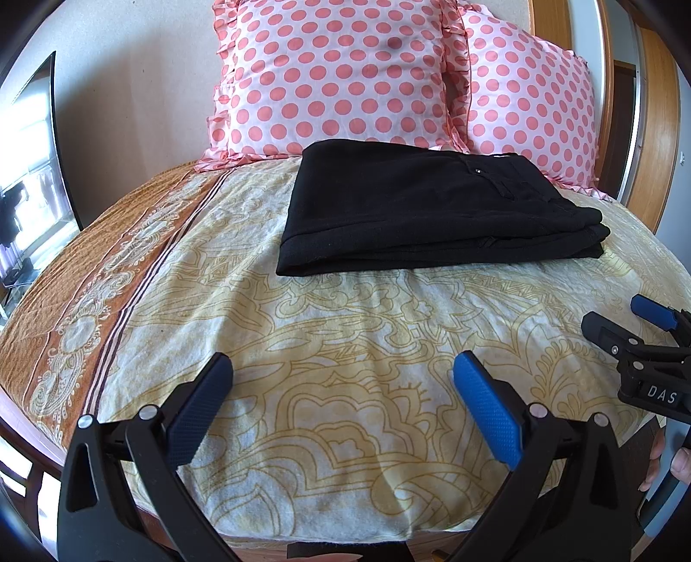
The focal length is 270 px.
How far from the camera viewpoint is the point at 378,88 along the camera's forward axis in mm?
359

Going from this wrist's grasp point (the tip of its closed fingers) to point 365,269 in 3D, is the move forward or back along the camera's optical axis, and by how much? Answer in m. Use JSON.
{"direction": "forward", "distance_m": 0.029}

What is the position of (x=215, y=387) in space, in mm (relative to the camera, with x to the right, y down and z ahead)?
(-49, 39, 86)

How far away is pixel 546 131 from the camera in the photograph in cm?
35.1

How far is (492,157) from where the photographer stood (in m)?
0.305

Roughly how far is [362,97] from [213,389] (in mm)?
451

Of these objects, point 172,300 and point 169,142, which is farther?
point 169,142

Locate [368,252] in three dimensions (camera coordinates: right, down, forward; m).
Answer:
(0.014, -0.017, 0.153)

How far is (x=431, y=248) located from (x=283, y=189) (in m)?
0.188

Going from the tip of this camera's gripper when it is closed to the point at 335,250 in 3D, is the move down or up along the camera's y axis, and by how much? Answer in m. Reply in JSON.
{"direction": "up", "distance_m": 0.052}

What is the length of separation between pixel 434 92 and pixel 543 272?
40.2cm

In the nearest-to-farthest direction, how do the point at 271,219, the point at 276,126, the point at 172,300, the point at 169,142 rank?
the point at 172,300, the point at 271,219, the point at 276,126, the point at 169,142

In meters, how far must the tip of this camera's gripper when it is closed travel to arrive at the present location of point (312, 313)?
0.025

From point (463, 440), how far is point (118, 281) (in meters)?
0.246

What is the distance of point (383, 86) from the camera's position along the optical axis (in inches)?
14.12

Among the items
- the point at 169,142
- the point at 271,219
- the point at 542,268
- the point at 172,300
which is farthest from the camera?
the point at 169,142

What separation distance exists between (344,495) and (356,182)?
0.710ft

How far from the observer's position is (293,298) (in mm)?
143

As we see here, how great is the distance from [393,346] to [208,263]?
13.5cm

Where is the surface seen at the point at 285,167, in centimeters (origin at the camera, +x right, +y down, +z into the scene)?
(-8.3, -16.0, 34.1)

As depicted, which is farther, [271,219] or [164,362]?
[271,219]

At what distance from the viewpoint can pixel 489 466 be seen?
72 millimetres

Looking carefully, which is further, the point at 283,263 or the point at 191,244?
the point at 191,244

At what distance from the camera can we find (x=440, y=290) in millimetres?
150

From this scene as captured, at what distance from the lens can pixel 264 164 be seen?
0.387 metres

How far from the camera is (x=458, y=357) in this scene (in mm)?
102

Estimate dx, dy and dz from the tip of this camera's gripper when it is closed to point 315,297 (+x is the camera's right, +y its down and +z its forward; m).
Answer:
(-0.016, -0.026, 0.013)
